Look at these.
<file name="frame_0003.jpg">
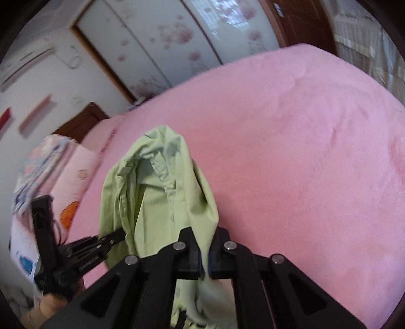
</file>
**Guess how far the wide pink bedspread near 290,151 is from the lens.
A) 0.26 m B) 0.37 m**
A) 0.26 m

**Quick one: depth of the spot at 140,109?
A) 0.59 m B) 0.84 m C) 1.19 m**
C) 1.19 m

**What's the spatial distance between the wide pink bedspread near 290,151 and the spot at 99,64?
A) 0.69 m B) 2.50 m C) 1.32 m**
B) 2.50 m

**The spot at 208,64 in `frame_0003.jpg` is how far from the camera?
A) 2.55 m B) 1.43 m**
B) 1.43 m

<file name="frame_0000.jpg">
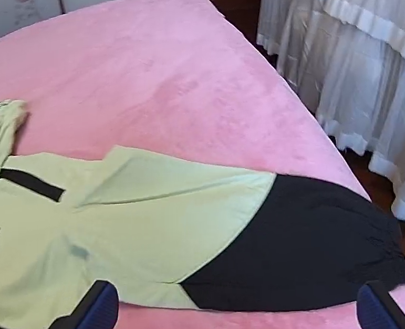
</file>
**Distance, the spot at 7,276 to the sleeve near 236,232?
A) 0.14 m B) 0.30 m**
B) 0.30 m

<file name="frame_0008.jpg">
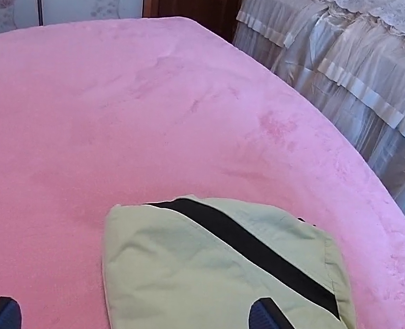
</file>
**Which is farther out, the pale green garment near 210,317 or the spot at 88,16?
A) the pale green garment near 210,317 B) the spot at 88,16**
B) the spot at 88,16

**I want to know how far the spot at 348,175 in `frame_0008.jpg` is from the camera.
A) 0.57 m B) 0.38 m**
A) 0.57 m

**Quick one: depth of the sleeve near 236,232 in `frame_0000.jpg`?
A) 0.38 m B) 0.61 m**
A) 0.38 m

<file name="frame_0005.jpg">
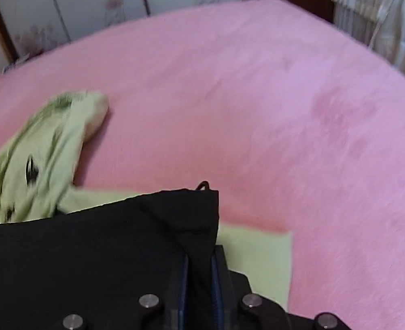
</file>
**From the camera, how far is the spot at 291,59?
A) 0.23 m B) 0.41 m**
B) 0.41 m

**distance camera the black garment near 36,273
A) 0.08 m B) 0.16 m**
B) 0.16 m

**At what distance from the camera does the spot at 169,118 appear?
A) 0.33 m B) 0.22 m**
A) 0.33 m

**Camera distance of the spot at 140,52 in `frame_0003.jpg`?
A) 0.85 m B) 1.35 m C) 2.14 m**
B) 1.35 m

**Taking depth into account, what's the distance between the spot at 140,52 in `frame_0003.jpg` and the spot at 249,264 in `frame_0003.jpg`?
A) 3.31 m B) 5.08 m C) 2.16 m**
C) 2.16 m

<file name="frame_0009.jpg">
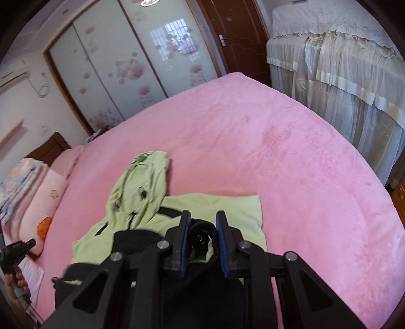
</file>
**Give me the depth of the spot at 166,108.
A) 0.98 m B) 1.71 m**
A) 0.98 m

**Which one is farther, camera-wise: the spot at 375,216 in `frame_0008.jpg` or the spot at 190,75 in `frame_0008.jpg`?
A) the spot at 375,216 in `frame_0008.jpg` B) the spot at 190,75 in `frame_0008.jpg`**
B) the spot at 190,75 in `frame_0008.jpg`

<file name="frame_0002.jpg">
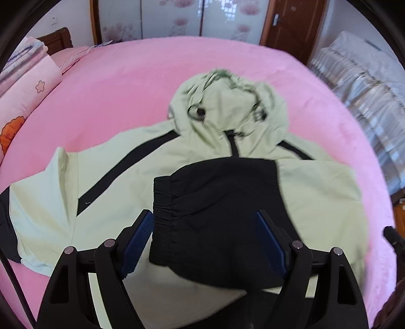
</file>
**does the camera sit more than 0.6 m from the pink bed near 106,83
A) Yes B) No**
B) No

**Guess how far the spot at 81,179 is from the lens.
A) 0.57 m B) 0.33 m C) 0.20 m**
C) 0.20 m

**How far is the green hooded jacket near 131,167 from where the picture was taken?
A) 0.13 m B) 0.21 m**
B) 0.21 m

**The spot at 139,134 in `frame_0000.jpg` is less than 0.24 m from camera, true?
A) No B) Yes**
A) No

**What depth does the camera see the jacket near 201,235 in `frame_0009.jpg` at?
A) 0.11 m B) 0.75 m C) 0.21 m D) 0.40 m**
A) 0.11 m

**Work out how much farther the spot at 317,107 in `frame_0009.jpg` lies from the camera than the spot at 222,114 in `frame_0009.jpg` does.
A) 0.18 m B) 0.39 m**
A) 0.18 m

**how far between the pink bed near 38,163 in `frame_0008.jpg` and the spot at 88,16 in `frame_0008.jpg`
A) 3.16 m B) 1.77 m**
B) 1.77 m

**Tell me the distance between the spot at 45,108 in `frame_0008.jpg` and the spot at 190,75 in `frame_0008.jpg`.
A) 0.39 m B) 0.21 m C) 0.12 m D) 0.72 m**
A) 0.39 m

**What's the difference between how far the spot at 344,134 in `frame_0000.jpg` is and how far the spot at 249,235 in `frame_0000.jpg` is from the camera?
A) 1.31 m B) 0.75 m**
B) 0.75 m

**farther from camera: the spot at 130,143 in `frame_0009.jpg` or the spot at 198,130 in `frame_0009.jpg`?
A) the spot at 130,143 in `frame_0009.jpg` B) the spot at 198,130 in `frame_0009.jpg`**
A) the spot at 130,143 in `frame_0009.jpg`

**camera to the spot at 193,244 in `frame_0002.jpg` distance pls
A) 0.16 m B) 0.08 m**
A) 0.16 m

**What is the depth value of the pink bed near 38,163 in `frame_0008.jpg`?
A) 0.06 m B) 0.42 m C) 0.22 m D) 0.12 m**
B) 0.42 m

